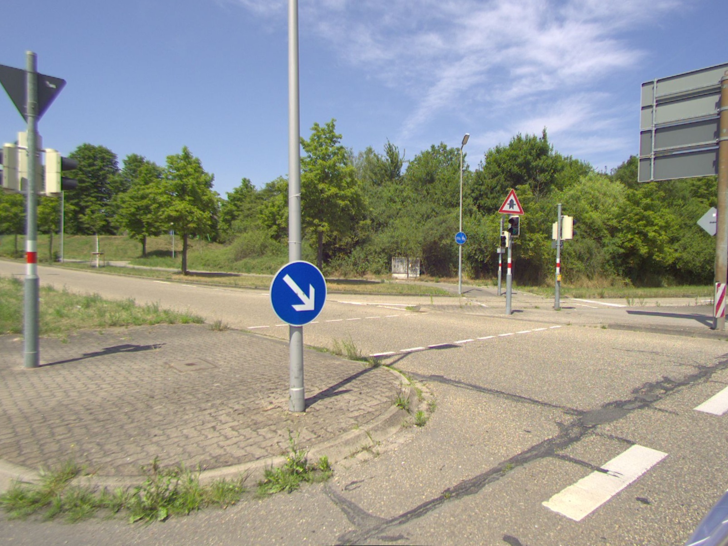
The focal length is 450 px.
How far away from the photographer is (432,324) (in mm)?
11332

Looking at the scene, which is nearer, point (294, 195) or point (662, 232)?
point (294, 195)

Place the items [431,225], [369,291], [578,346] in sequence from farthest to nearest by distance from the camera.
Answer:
[431,225] > [369,291] > [578,346]

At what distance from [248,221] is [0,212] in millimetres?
25188

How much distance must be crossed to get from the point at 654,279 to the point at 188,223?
33.2m

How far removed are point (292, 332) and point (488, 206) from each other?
94.8 feet

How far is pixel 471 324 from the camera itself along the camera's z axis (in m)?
11.4

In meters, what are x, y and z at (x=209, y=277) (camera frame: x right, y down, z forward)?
(-9.98, 0.29, 29.71)

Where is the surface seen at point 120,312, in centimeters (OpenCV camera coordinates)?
(-616, 96, 1169)

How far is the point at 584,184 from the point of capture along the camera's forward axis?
34.9 m

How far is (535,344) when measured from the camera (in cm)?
850

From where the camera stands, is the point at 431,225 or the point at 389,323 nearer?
the point at 389,323

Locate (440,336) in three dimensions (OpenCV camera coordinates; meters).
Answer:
(1.62, 1.29, 9.46)

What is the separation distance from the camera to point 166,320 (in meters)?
10.5

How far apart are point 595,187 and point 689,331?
28266 mm

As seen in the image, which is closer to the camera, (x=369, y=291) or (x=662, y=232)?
(x=369, y=291)

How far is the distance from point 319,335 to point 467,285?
65.5 ft

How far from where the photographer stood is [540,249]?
2849 centimetres

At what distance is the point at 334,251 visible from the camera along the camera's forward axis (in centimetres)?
3434

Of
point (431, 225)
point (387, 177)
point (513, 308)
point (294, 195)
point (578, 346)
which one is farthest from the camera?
point (387, 177)

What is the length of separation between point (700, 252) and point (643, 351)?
32441 millimetres

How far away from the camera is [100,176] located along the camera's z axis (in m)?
65.5

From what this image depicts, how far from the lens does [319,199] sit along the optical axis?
25200 mm
